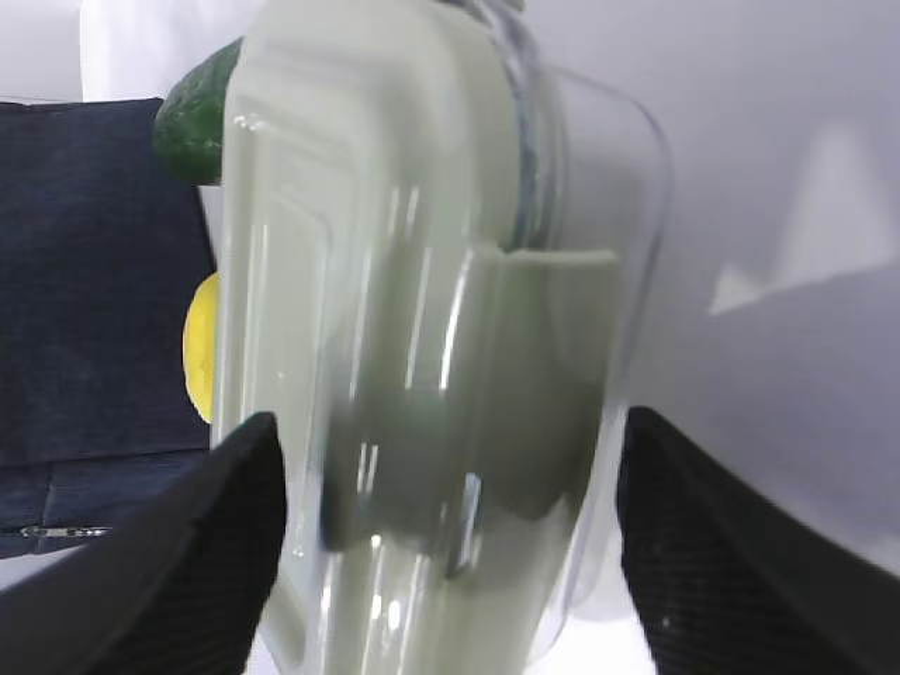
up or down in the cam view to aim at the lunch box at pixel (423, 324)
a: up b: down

a

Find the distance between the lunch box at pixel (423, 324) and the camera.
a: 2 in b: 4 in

b

